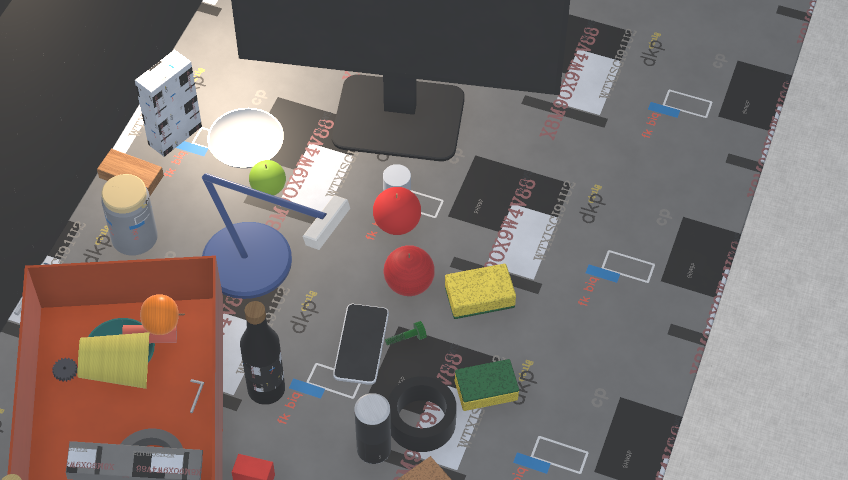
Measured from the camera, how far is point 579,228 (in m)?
2.808

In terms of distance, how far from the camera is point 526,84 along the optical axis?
2810mm

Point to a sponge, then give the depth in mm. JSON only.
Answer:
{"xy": [486, 385], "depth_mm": 2592}

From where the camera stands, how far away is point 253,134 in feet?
9.567

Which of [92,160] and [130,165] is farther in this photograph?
[92,160]

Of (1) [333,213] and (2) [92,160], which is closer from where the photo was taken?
(1) [333,213]

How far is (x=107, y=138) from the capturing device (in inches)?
132.32

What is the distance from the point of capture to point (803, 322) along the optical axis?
3796 millimetres

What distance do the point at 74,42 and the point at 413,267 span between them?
86.0cm

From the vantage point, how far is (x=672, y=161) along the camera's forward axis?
9.485ft

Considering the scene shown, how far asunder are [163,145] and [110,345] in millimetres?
465

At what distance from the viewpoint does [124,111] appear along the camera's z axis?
11.166ft

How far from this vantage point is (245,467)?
2498mm

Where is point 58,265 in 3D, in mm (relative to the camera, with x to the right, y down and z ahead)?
(-577, 40, 2615)

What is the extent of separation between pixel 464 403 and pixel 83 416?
596mm

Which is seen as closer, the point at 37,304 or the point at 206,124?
the point at 37,304

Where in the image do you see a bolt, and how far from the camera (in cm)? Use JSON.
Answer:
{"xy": [409, 334], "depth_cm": 266.3}

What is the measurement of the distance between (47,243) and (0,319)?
188 mm

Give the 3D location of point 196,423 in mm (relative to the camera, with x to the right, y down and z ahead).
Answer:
(-355, 286, 2587)
